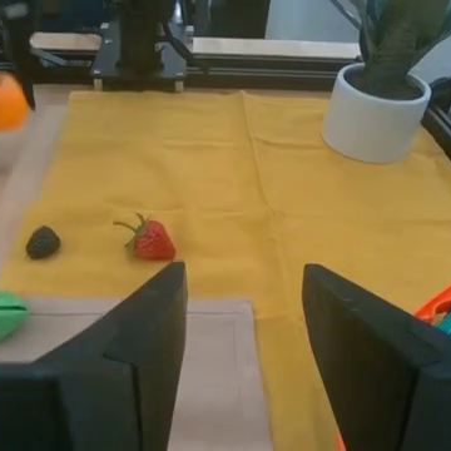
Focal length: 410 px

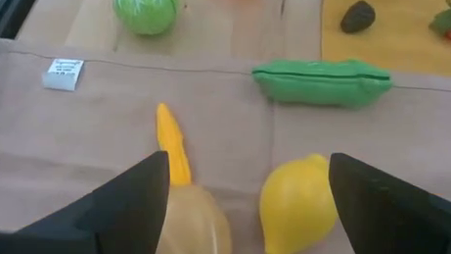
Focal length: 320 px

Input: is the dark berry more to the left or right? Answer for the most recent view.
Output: Right
